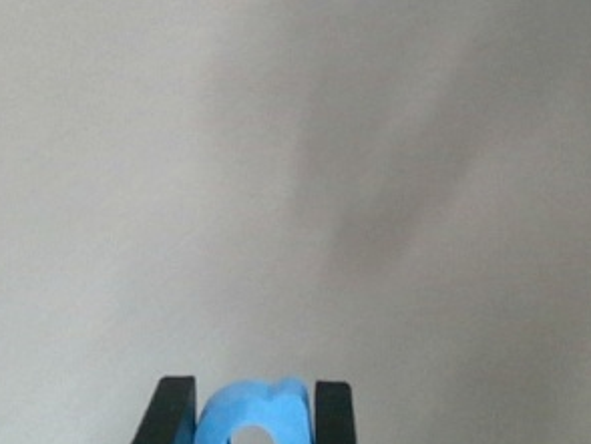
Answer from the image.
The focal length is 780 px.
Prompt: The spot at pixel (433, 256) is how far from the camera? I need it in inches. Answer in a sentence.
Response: From where the picture was taken, the spot at pixel (433, 256) is about 8.6 inches away.

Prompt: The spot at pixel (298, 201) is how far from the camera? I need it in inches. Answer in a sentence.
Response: From where the picture was taken, the spot at pixel (298, 201) is about 8.6 inches away.

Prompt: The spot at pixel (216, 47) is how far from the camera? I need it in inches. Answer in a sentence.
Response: From where the picture was taken, the spot at pixel (216, 47) is about 8.2 inches away.

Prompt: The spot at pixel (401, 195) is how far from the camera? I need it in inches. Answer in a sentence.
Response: From where the picture was taken, the spot at pixel (401, 195) is about 8.5 inches away.

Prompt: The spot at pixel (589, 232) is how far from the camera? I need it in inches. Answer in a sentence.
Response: From where the picture was taken, the spot at pixel (589, 232) is about 8.5 inches away.

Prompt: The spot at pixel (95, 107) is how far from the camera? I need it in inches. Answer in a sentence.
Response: From where the picture was taken, the spot at pixel (95, 107) is about 8.4 inches away.

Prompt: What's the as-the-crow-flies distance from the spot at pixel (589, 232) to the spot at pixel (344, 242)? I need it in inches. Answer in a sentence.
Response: A string stretched from the spot at pixel (589, 232) to the spot at pixel (344, 242) would measure 2.7 inches.

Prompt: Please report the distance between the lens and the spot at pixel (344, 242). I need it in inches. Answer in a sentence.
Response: Seen from the camera, the spot at pixel (344, 242) lies at a depth of 8.6 inches.

